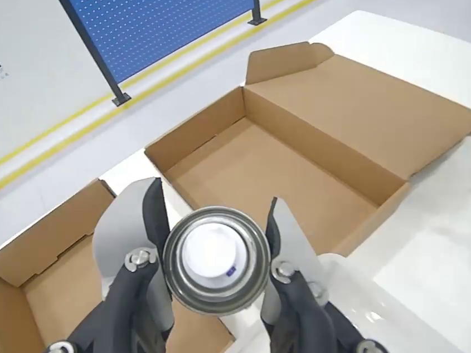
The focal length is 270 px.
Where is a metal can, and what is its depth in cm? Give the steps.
Pixel: (217, 255)
Endpoints: (209, 314), (223, 206)
Size in pixels = √((223 − 209)² + (314 − 206)²) = 109 px
True size ≈ 4.5 cm
Depth = focal length × true size / size in pixels = 270 × 4.5 / 109 = 11.1 cm
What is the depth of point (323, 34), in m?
0.637
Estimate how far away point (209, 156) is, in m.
0.484
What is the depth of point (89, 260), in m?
0.411
